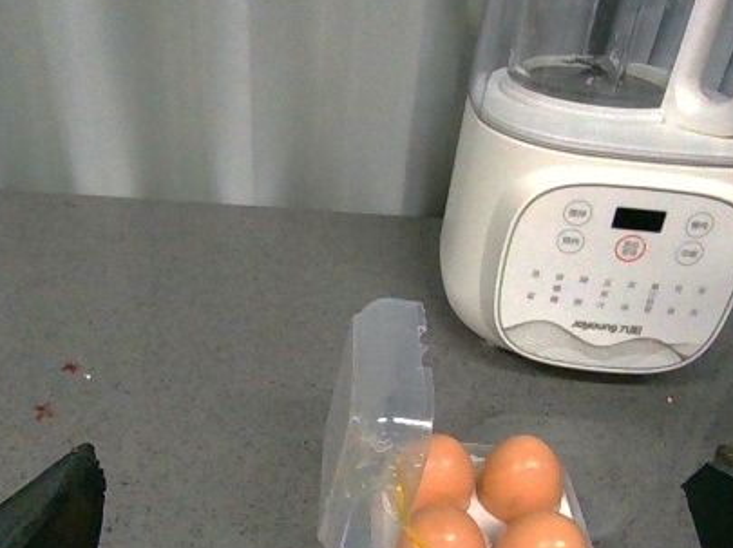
What lateral and vertical jog brings the TCP onto the line toward the smooth orange-brown oval egg located at 520,481 in centimeters? -> 8.2 to the right; 17.3 down
How far forward of the tool tip is the smooth orange-brown oval egg located at 520,481, along the tool axis in centimeters? Just the number. -> 18.6
